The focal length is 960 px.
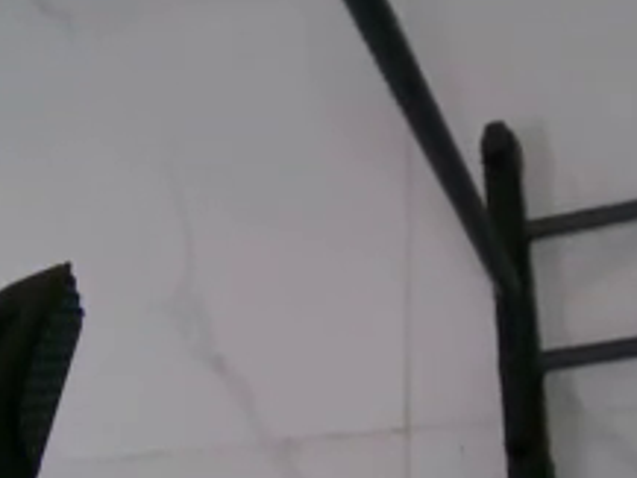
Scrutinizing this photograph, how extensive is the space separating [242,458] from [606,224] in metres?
0.426

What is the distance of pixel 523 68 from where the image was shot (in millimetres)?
1058

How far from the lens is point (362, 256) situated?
1.016m

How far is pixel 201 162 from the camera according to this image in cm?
117.2

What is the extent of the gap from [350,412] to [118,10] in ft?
2.397

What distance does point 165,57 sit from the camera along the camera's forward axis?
129.2cm

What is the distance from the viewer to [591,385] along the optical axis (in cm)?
84.7

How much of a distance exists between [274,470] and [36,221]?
49.8 cm

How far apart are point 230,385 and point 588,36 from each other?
538 millimetres

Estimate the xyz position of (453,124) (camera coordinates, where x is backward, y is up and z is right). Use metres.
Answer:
(-1.051, 0.123, 0.148)

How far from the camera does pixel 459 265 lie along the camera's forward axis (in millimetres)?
964

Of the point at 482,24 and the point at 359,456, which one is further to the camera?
the point at 482,24

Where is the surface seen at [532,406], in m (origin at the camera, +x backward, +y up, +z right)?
(-0.830, -0.148, 0.190)

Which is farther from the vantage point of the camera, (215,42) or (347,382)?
(215,42)

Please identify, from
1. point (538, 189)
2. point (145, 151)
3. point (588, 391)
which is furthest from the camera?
point (145, 151)

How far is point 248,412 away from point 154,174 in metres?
0.360

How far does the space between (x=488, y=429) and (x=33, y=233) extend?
649 mm

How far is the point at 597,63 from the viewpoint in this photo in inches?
40.35

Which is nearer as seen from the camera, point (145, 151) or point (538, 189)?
point (538, 189)

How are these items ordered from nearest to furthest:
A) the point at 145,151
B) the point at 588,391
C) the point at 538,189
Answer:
1. the point at 588,391
2. the point at 538,189
3. the point at 145,151

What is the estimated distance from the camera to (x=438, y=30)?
44.61 inches

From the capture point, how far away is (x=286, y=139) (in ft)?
3.740

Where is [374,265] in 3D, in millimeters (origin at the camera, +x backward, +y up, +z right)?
(-1004, -29, 59)
